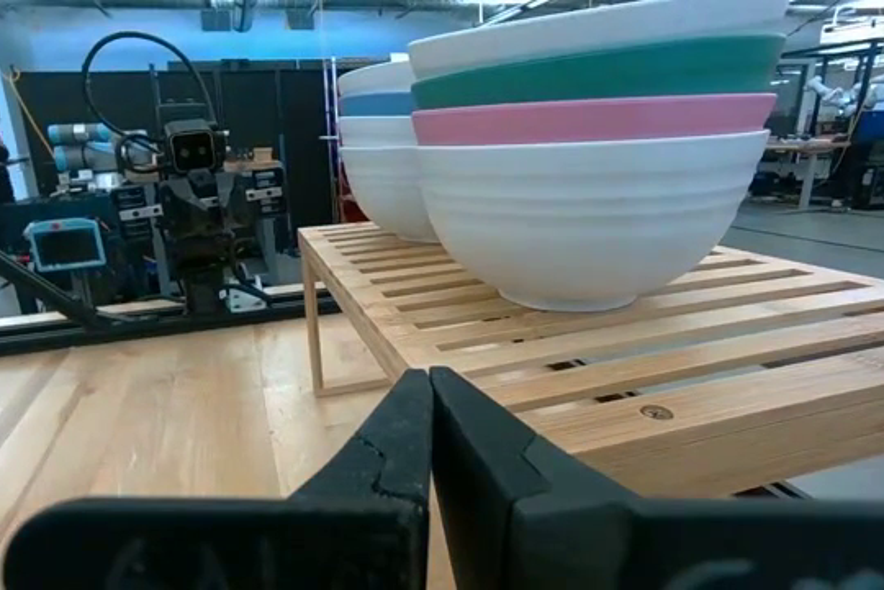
### Judging by the image, how wide do you think the green bowl at (709, 64) is?
14 mm

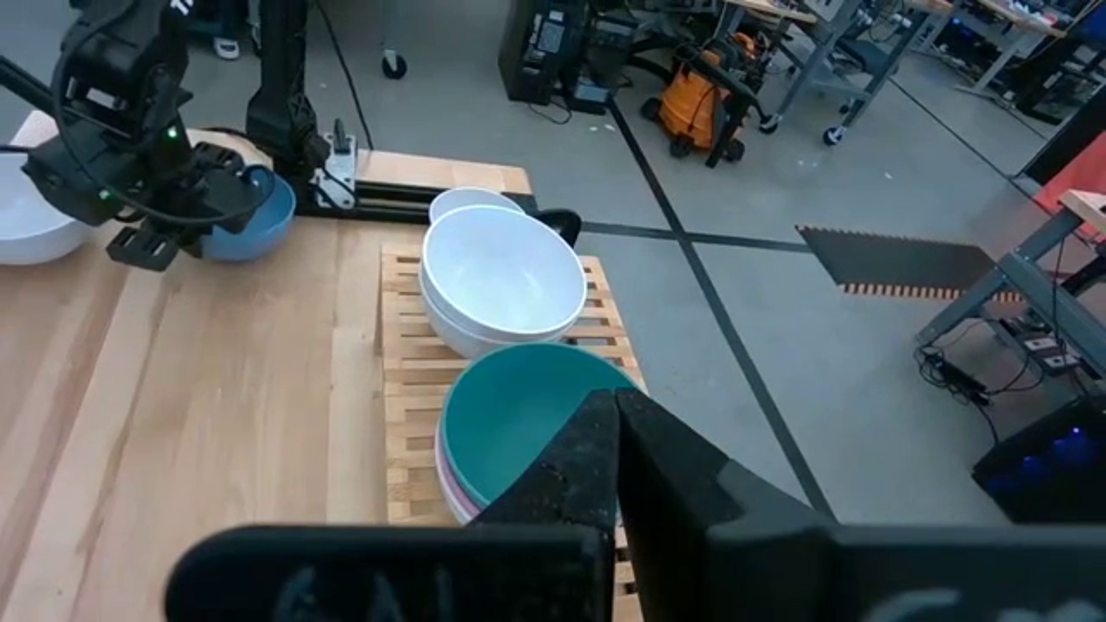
### Judging by the image, how wide do you think the white bowl at (505, 285) is?
A. 35 mm
B. 297 mm
C. 72 mm
D. 146 mm
D

